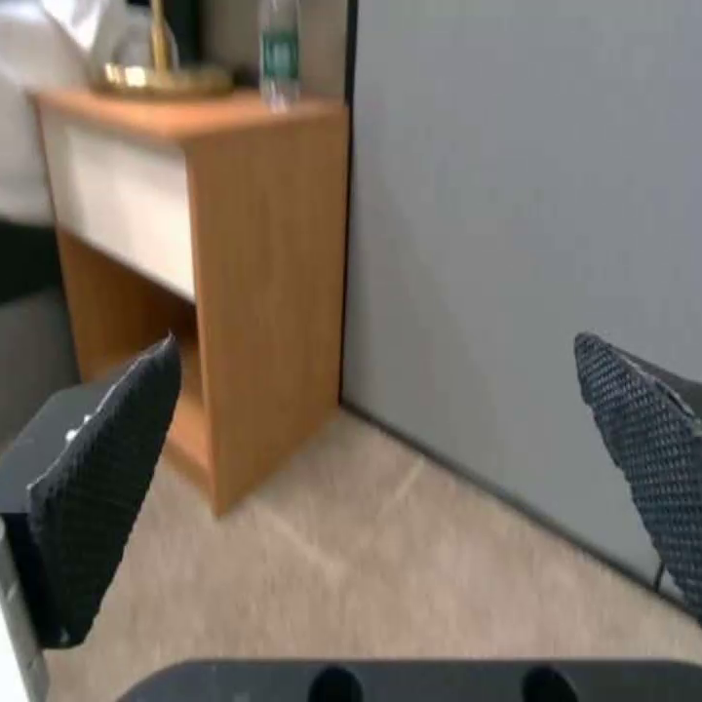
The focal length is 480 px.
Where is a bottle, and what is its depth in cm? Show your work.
Pixel: (288, 74)
Endpoints: (260, 54), (298, 54)
Size in pixels = 298 − 260 = 38 px
Physical size ≈ 5.3 cm
Depth = focal length × physical size ÷ size in pixels = 480 × 5.3 ÷ 38 = 66.9 cm
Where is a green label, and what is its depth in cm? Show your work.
Pixel: (278, 45)
Endpoints: (261, 55), (297, 55)
Size in pixels = 297 − 261 = 36 px
Physical size ≈ 5.0 cm
Depth = focal length × physical size ÷ size in pixels = 480 × 5.0 ÷ 36 = 66.7 cm
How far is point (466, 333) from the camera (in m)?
0.720
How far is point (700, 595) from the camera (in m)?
0.080
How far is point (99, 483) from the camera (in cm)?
8.5
